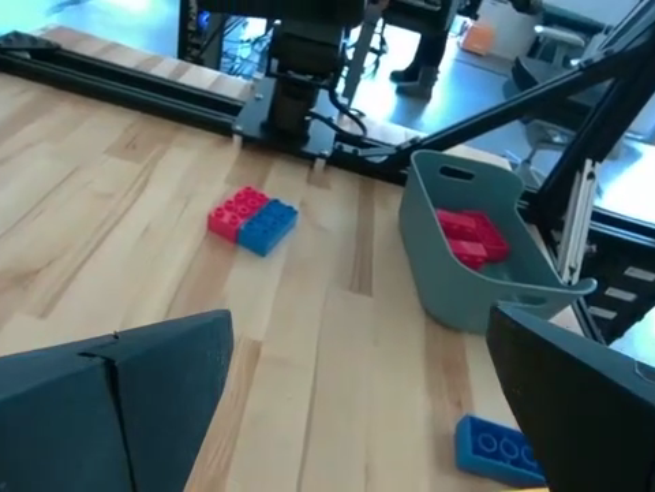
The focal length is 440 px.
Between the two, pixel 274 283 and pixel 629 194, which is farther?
pixel 629 194

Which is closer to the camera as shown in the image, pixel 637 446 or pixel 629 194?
pixel 637 446

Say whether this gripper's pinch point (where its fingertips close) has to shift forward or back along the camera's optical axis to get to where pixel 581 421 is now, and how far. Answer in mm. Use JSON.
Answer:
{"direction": "back", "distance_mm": 36}

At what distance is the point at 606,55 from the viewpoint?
47.1cm

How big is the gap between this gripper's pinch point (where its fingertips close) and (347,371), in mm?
248

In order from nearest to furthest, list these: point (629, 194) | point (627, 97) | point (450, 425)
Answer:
point (450, 425) < point (627, 97) < point (629, 194)

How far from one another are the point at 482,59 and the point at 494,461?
170.82 inches

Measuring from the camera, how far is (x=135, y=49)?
26.15 inches

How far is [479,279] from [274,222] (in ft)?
0.63

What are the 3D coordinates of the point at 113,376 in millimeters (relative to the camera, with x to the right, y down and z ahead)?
(-30, 18, 61)

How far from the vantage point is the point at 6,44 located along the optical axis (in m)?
0.54

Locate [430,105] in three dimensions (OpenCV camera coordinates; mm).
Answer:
(691, -941, 2990)

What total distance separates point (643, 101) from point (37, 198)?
2.060 ft

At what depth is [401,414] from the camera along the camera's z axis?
32.9 centimetres

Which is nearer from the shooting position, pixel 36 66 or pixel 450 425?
pixel 450 425

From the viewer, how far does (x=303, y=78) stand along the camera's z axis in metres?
0.52

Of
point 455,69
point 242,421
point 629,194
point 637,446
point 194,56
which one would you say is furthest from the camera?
point 455,69

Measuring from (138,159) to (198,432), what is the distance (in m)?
0.45

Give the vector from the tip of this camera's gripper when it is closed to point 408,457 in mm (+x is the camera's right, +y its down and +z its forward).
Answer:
(48, 127, 196)

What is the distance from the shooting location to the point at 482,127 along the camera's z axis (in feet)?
1.72

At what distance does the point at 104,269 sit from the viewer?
35.4 centimetres

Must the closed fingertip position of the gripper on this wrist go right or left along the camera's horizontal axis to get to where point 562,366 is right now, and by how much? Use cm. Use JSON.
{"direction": "right", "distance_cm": 3.4}

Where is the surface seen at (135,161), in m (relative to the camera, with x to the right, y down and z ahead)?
(-0.207, -0.090, 0.471)

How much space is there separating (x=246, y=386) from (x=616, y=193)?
320.8cm

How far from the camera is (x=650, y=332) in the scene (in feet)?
6.36

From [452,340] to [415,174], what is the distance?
168 mm

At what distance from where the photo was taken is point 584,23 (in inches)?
151.55
